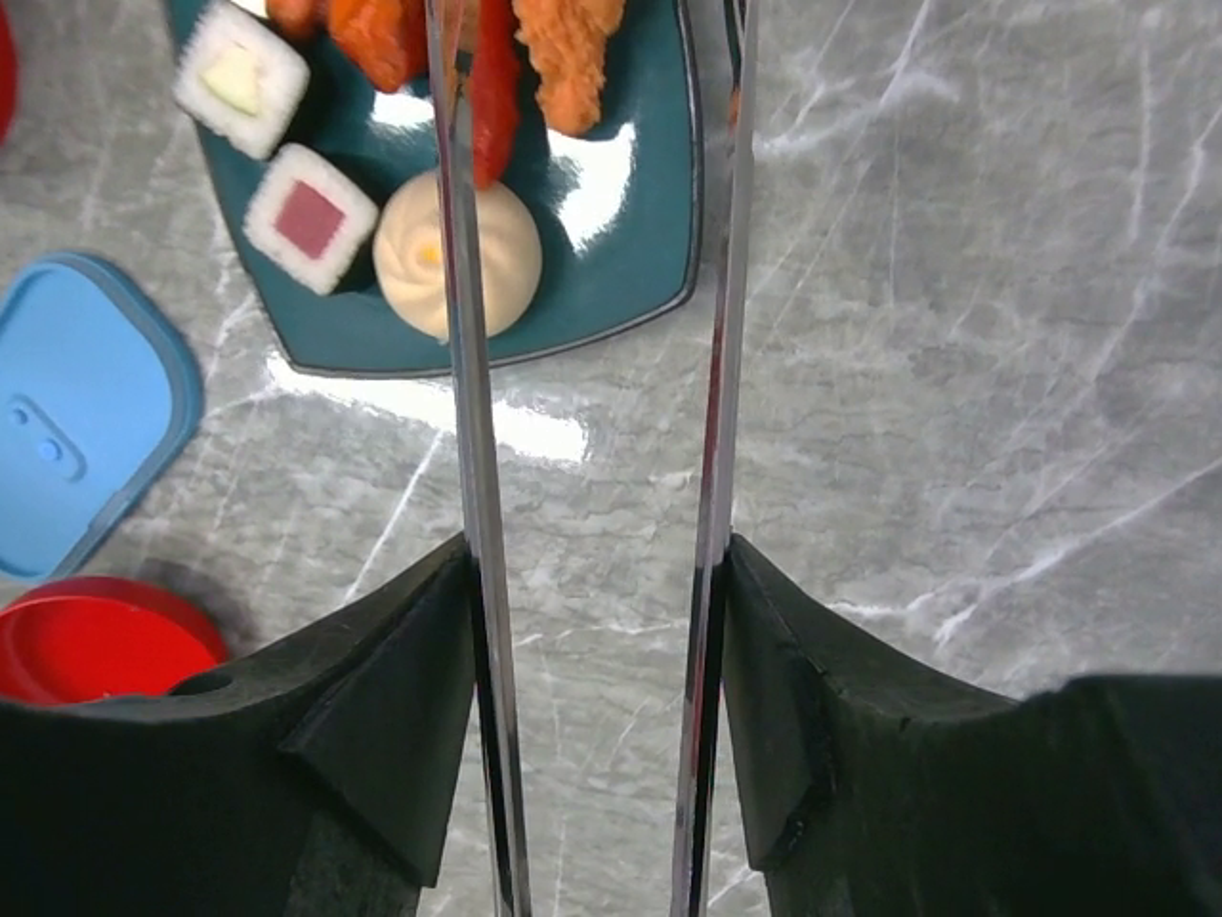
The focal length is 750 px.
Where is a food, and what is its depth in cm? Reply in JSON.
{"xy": [312, 218], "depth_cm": 26.3}
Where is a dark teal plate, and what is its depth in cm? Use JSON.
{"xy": [613, 195], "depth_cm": 25.4}
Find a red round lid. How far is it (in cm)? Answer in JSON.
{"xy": [90, 639], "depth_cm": 37.4}
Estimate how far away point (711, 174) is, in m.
0.261
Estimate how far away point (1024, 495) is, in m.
0.272
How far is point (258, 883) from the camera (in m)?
0.065
